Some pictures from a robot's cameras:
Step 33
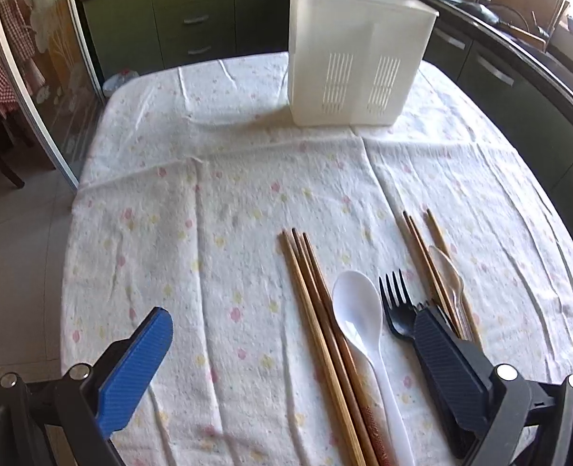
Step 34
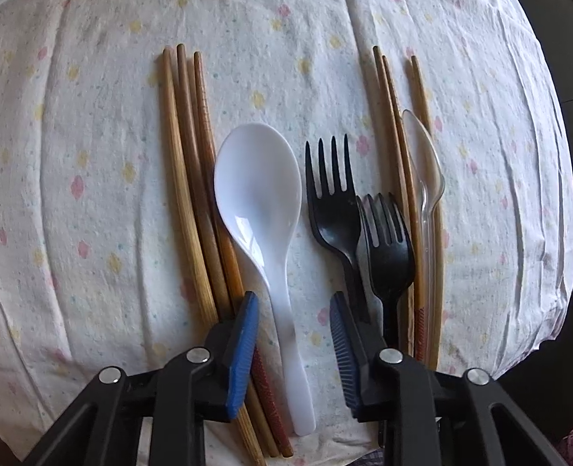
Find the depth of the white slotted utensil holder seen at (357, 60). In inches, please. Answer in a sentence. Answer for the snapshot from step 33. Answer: The depth of the white slotted utensil holder seen at (357, 60) is 9.8 inches.
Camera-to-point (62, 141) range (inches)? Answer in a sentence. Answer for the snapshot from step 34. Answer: The range from the camera to point (62, 141) is 4.3 inches.
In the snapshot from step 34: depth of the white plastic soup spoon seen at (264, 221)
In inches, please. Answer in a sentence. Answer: The white plastic soup spoon seen at (264, 221) lies at roughly 5.1 inches from the camera.
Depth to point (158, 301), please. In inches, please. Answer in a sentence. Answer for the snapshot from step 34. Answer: As far as I can tell, point (158, 301) is 4.9 inches from the camera.
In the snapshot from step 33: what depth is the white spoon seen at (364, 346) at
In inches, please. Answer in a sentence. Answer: Relative to the camera, the white spoon seen at (364, 346) sits at a depth of 7.8 inches.
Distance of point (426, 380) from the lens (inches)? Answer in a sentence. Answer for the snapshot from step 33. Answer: The distance from the camera to point (426, 380) comes out to 7.3 inches.
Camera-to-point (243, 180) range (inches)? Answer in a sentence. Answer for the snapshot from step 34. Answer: The range from the camera to point (243, 180) is 4.9 inches.
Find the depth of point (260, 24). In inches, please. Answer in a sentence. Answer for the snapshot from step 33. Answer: The photo places point (260, 24) at a depth of 59.0 inches.
